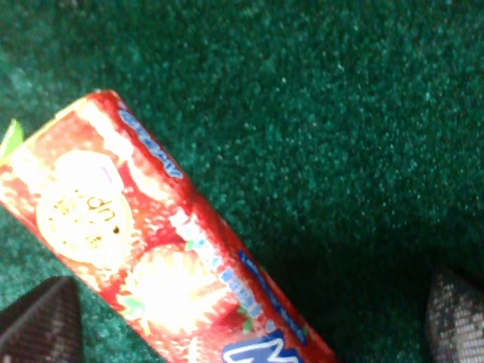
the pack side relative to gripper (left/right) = left
